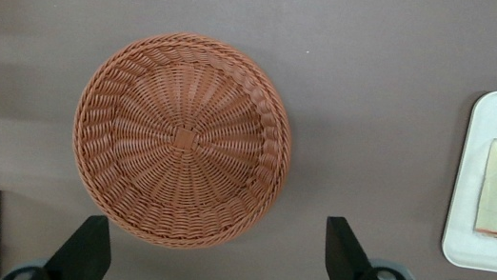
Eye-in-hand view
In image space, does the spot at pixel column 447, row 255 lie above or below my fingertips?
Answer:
below
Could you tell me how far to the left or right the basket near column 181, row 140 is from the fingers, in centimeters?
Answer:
left: 8.2 cm
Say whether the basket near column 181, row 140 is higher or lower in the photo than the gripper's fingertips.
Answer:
higher
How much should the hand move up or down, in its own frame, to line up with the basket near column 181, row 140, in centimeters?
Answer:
down: 6.0 cm
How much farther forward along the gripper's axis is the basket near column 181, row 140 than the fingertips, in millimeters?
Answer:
361 mm
